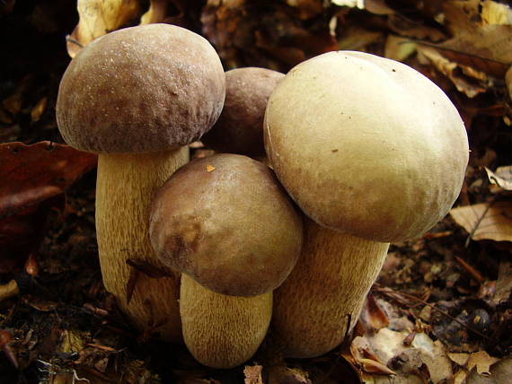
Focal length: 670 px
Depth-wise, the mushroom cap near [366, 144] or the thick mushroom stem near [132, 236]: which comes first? the mushroom cap
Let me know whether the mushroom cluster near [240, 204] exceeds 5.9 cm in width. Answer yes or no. yes
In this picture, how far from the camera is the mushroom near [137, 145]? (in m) roughly 0.217 m
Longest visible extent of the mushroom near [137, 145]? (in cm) roughly 9.6 cm
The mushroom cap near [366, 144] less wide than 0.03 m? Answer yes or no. no
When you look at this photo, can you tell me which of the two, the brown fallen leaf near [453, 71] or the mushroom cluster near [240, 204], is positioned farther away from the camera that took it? the brown fallen leaf
